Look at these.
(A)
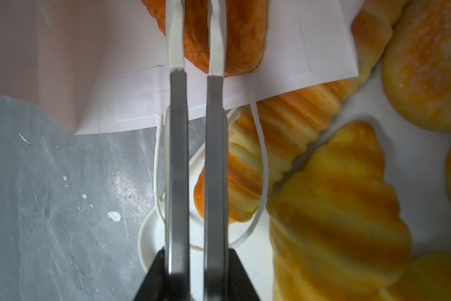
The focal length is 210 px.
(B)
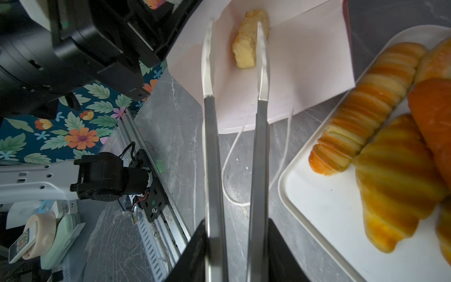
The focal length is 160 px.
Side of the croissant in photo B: right.
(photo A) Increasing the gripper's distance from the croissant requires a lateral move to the left.
